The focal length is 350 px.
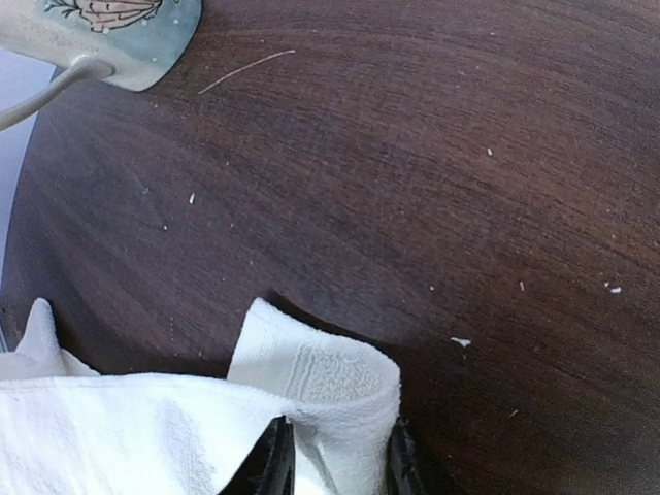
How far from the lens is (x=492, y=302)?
91 mm

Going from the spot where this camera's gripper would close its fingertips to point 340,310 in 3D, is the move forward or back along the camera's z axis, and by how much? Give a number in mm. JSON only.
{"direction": "forward", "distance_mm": 18}

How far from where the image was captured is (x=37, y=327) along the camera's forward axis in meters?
0.197

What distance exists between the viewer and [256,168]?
130mm

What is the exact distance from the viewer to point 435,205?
0.100 meters

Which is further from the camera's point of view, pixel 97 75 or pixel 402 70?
pixel 97 75

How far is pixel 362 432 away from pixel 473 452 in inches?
1.49

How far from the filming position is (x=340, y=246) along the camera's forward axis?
0.368ft

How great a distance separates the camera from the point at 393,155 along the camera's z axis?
0.107 meters

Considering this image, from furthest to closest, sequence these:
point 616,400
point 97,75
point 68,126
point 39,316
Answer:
point 68,126 > point 39,316 > point 97,75 > point 616,400

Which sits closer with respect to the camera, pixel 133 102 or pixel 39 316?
pixel 133 102

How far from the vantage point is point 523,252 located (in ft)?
0.289

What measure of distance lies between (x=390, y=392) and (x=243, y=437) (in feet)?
0.186

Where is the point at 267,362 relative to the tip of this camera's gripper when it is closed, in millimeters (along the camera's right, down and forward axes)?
(-25, -15, 21)

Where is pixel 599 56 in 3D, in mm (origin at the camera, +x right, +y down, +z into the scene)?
(85, -61, 79)

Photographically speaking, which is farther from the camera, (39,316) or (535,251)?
(39,316)

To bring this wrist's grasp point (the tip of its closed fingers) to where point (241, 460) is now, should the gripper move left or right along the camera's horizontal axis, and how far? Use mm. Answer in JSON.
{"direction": "left", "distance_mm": 35}

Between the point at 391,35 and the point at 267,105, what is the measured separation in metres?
0.056

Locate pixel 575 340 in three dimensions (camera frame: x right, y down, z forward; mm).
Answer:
(67, 27, 79)

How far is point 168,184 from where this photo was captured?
153mm

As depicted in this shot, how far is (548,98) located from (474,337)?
0.248 feet

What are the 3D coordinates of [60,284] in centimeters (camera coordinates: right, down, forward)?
(-20.9, 2.9, 20.8)

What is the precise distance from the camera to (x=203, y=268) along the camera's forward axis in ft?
0.450

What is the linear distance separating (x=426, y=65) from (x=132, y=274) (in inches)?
6.52

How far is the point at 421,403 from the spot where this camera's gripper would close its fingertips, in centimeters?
2.6

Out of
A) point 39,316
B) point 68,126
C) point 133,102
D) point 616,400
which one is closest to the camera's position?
point 616,400
